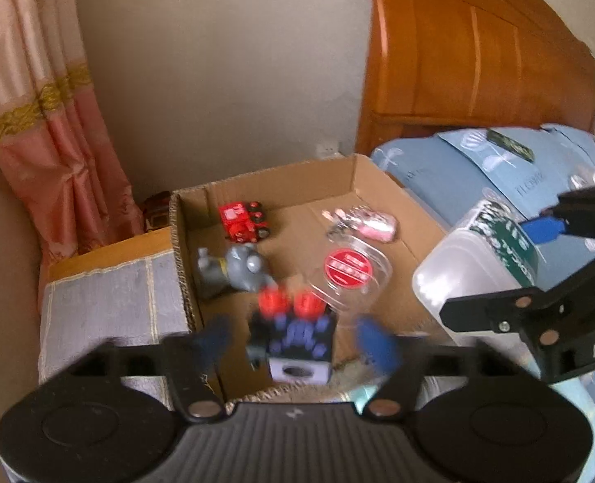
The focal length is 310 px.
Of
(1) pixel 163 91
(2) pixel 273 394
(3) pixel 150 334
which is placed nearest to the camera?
(2) pixel 273 394

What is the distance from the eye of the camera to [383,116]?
2.424ft

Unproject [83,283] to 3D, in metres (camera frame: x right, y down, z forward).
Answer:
(-0.262, 0.051, 0.307)

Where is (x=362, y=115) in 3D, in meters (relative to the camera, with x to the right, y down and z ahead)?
(0.189, -0.364, 0.818)

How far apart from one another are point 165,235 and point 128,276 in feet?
0.26

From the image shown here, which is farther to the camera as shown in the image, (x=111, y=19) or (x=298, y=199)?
(x=111, y=19)

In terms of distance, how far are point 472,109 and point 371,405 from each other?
3.408 ft

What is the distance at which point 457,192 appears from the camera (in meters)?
0.65

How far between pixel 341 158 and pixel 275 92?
1.768ft

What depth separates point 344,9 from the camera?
2.224ft

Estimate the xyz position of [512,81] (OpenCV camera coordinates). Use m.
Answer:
(0.774, -0.579, 0.785)

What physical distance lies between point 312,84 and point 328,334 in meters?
0.86

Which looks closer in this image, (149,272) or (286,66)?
(149,272)

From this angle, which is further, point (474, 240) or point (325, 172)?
point (325, 172)

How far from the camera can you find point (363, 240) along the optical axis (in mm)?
358

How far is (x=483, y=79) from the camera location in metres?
0.75

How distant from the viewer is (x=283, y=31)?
685 mm

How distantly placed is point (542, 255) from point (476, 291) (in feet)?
1.97

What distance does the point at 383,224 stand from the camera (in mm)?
347

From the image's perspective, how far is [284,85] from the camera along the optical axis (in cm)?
79.7

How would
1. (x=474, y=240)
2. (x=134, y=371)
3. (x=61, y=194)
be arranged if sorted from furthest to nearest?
(x=61, y=194) → (x=474, y=240) → (x=134, y=371)

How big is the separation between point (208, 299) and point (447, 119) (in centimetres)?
85.6

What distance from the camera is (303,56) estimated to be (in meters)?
0.75
